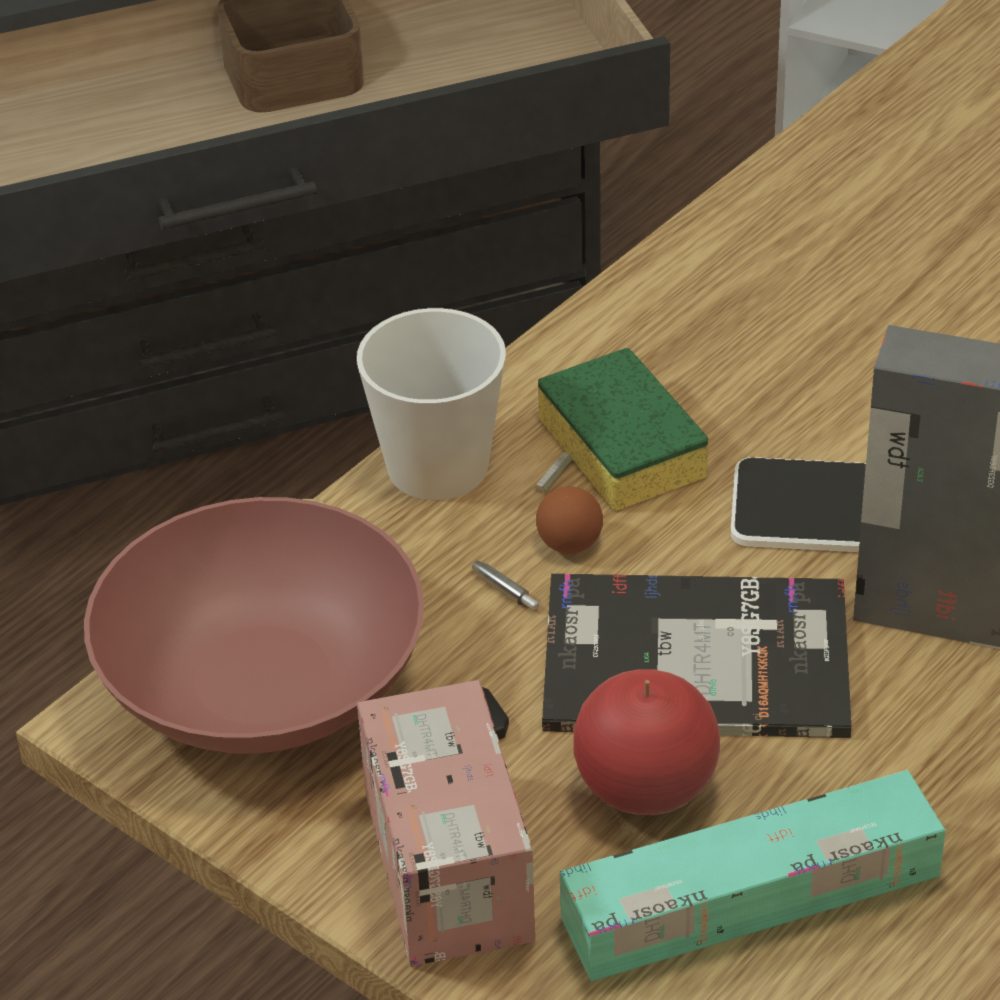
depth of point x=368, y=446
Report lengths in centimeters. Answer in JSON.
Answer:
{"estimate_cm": 284}
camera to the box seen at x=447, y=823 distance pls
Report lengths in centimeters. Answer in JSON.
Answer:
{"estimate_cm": 136}
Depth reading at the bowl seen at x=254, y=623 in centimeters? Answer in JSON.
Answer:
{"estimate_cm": 157}
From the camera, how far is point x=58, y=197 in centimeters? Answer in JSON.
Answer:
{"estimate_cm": 228}
